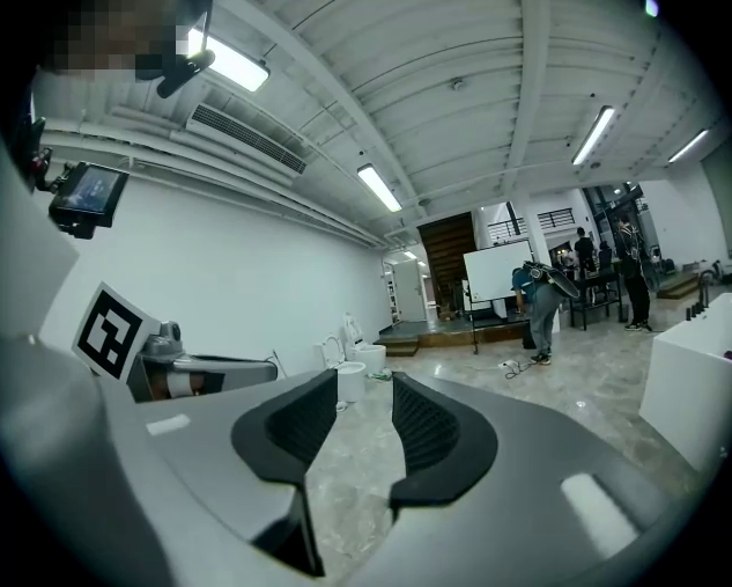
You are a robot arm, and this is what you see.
Query: I'm trying to tell which is farther from the camera, the spot at (505, 339) or the spot at (459, 204).
Result: spot at (459, 204)
Query: Which of the spot at (366, 438) and the spot at (440, 328) is at the greater distance from the camera?
Result: spot at (440, 328)
Query: Please report the distance between the lens and the spot at (364, 123). In m, please. Digits only.
Result: 1.13
